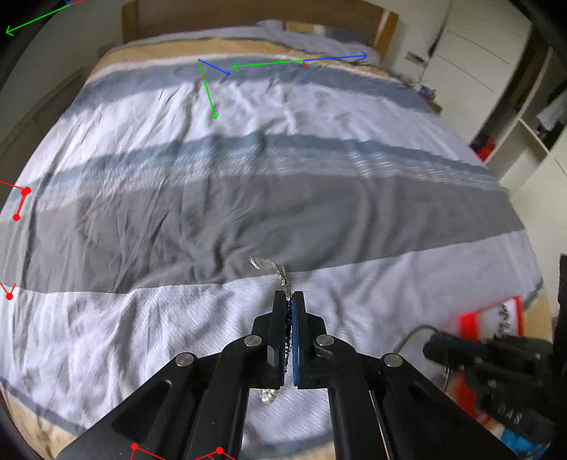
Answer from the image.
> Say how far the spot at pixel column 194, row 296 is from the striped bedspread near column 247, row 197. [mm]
143 millimeters
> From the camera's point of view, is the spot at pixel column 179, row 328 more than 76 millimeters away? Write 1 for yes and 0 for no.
1
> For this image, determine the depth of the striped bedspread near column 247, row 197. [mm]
281 millimeters
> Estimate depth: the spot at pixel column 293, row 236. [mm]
264 millimeters
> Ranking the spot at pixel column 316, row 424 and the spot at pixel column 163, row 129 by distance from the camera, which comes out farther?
the spot at pixel column 163, row 129
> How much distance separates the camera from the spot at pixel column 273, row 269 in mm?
238 millimeters
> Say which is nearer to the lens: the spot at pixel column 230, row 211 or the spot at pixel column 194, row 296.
the spot at pixel column 194, row 296
